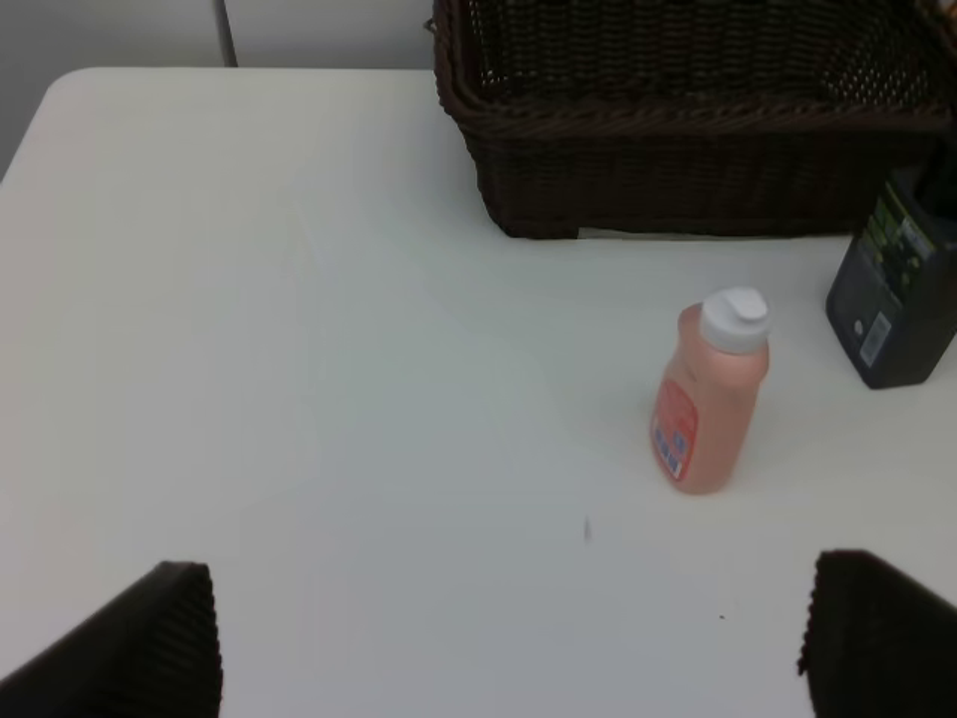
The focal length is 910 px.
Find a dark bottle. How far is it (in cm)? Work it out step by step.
Pixel: (897, 292)
Edge pixels: (891, 172), (891, 386)
Span in pixels = 386 - 172 = 214 px
Real span ≈ 11.1 cm
Depth = focal length * real span / span in pixels = 910 * 11.1 / 214 = 47.2 cm
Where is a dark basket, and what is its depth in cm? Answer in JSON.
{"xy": [673, 135], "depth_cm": 47.1}
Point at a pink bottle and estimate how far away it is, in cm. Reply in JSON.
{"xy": [711, 392], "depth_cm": 38.8}
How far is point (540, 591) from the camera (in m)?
0.406
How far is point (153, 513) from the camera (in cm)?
43.0
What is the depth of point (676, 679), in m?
0.382
